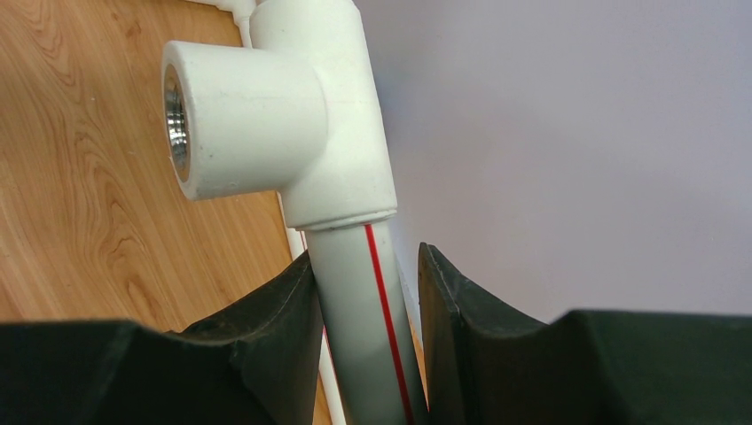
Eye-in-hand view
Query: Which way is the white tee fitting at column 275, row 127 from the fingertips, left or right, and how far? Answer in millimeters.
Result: Around 17 mm left.
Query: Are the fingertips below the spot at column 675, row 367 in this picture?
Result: No.
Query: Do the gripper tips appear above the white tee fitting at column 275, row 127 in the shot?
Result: No.
